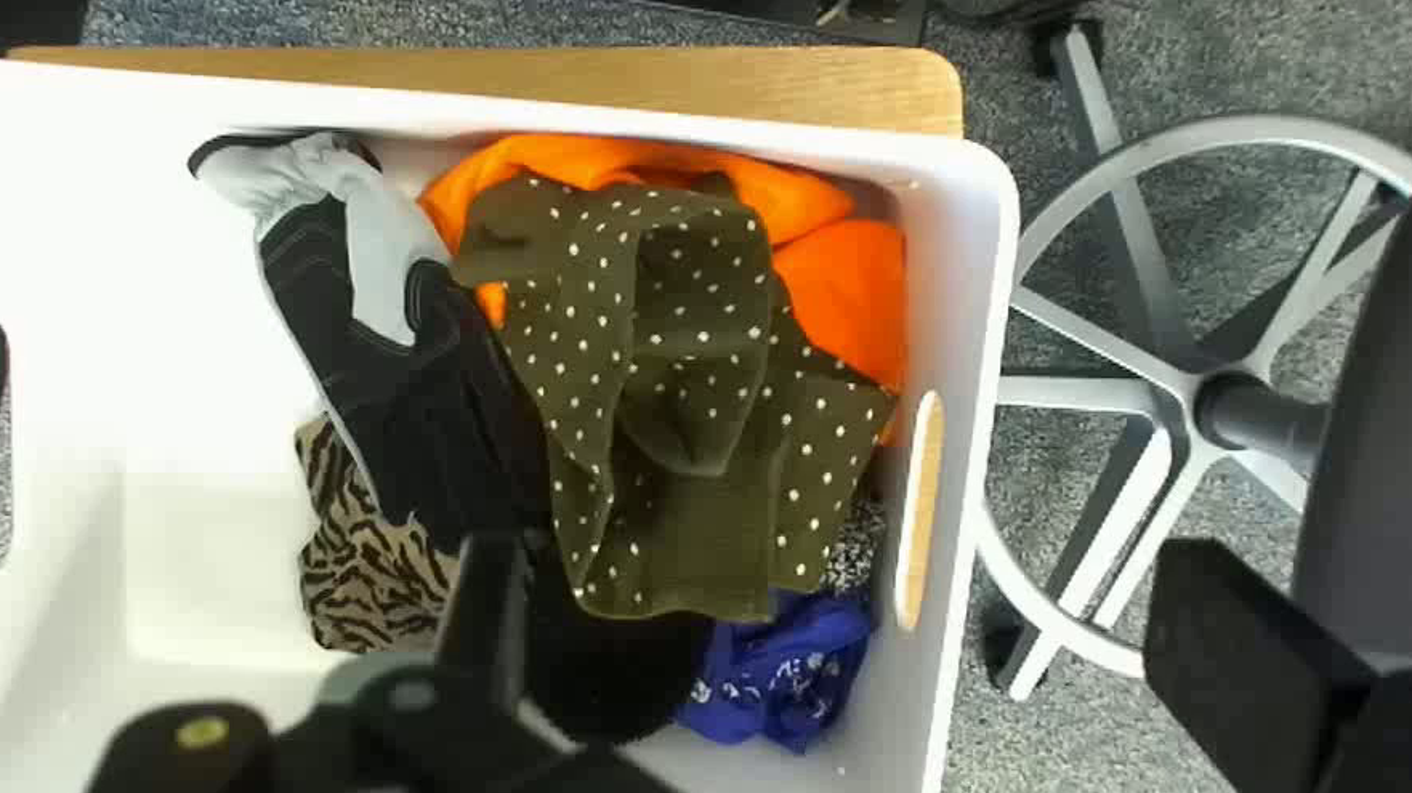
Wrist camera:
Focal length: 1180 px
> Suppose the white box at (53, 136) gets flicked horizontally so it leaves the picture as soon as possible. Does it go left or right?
left
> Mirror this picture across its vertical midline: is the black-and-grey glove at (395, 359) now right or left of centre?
right
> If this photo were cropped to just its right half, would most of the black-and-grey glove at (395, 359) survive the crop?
no
